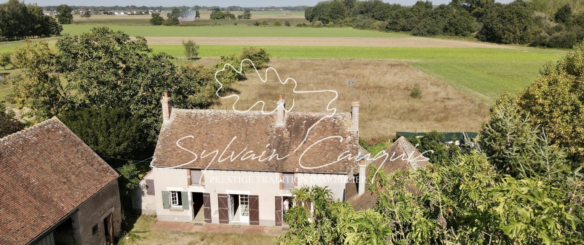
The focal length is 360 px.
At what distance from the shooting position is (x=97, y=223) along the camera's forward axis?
18.2 meters

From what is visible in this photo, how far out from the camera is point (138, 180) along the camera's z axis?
21.6m

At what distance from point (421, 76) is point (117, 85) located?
51600mm

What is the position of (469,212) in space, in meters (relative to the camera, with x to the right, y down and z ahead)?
(4.48, 2.27, 8.95)

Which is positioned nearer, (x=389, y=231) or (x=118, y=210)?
(x=389, y=231)

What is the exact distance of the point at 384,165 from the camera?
21297mm

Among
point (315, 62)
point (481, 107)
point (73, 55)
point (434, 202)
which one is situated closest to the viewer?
point (434, 202)

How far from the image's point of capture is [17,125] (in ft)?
84.3

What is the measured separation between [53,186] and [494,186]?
1801 centimetres

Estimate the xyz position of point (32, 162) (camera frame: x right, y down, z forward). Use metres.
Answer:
(-12.32, 1.91, 16.83)

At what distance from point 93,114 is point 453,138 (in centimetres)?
2730

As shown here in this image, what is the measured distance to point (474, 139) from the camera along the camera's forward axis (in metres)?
18.9

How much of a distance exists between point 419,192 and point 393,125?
74.2 ft

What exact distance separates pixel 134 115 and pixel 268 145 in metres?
11.0

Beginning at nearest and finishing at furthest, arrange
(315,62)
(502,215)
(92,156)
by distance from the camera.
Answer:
(502,215), (92,156), (315,62)

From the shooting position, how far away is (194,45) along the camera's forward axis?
72312mm

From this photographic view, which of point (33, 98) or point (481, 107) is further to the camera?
point (481, 107)

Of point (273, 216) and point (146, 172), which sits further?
point (146, 172)

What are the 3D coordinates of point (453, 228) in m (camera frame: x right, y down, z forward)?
(4.50, 2.96, 9.90)

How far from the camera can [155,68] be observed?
27688mm

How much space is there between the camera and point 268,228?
69.8 ft

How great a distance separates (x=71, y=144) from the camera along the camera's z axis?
1897 cm

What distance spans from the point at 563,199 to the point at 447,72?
2568 inches
